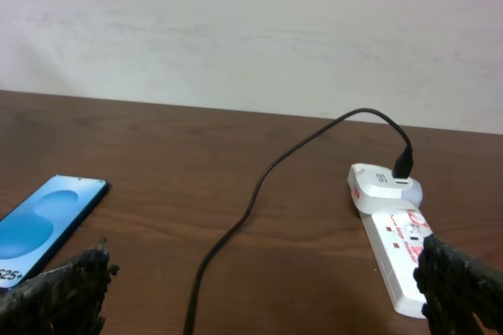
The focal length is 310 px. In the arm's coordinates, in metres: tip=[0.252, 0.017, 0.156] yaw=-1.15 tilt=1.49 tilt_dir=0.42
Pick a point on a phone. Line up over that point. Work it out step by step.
Phone: pixel (13, 251)
Spot straight below the gripper: below the image
Error right in the image ≈ -0.212 m
Error up in the image ≈ 0.139 m
Image right, in the arm's axes = (cos(yaw), sin(yaw)) = (cos(-1.15), sin(-1.15)) = (0.408, -0.913)
Image up, in the arm's axes = (-sin(yaw), cos(yaw)) = (0.913, 0.408)
Move = error right · image right + error up · image up = -0.212 · (0.408, -0.913) + 0.139 · (0.913, 0.408) = (0.040, 0.250) m
Target = tip + move = (0.252, 0.017) + (0.040, 0.250) = (0.292, 0.267) m
Distance to move = √(0.040² + 0.250²) = 0.253 m
Lined up before moving (within 0.02 m)? 0.253 ≥ 0.02, so no
